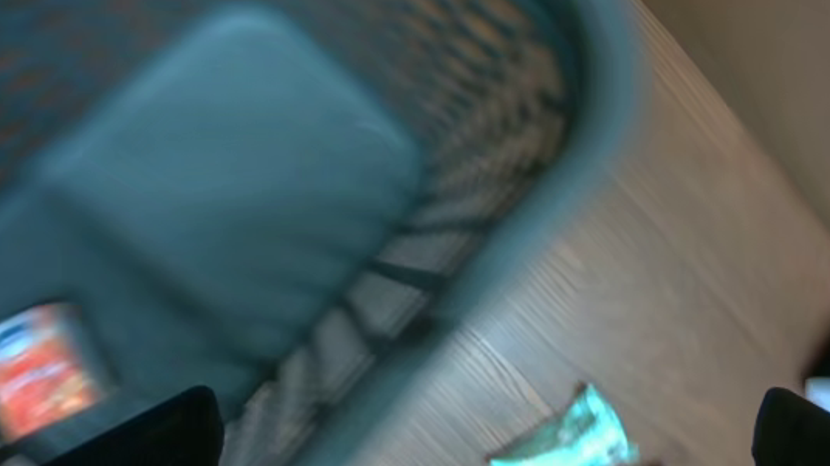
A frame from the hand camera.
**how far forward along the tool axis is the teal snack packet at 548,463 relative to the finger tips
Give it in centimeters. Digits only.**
24.2

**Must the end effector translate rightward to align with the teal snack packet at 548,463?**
yes

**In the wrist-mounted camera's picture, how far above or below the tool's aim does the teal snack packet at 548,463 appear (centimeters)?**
down by 30.4

